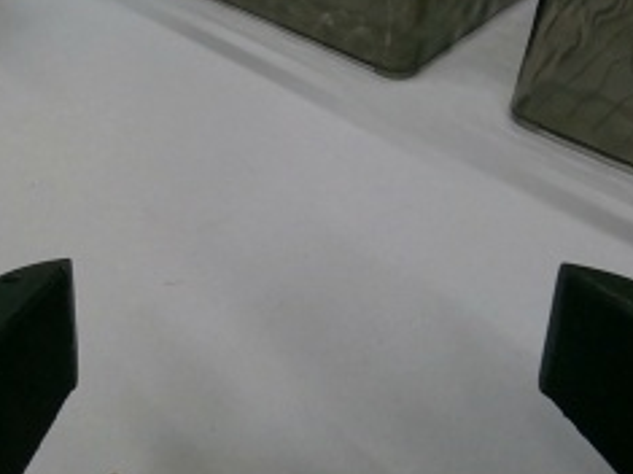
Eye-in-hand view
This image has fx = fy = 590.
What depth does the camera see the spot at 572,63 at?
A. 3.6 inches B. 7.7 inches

B. 7.7 inches

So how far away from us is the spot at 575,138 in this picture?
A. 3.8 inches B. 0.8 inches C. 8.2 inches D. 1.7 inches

C. 8.2 inches

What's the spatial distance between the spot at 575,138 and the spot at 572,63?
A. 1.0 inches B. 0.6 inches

A. 1.0 inches

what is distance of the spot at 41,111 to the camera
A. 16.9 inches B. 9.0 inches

B. 9.0 inches

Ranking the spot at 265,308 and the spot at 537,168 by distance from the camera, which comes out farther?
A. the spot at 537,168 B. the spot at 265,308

A. the spot at 537,168

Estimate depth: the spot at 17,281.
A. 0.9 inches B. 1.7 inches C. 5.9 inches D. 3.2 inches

D. 3.2 inches

